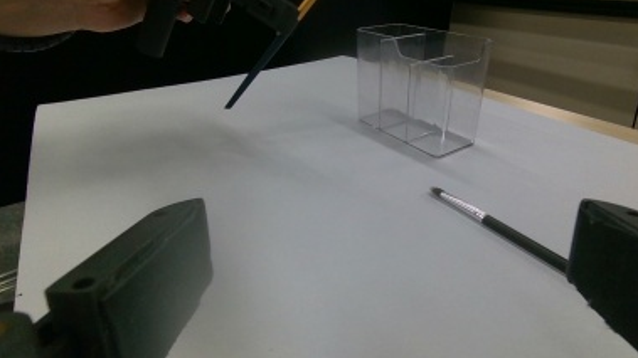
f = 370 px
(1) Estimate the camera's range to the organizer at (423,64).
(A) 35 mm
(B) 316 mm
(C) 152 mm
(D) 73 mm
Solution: B
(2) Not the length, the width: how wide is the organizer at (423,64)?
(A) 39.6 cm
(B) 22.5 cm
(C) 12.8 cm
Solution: C
